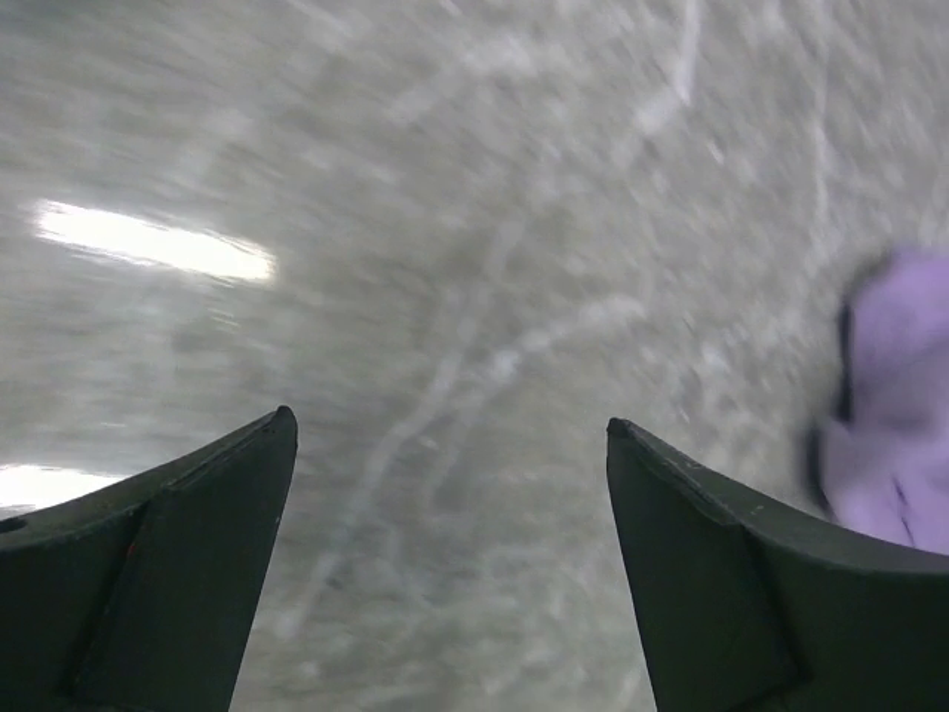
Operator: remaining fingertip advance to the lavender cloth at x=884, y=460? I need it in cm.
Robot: It's 10.1 cm.
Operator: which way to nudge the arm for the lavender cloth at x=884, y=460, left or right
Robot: My answer: right.
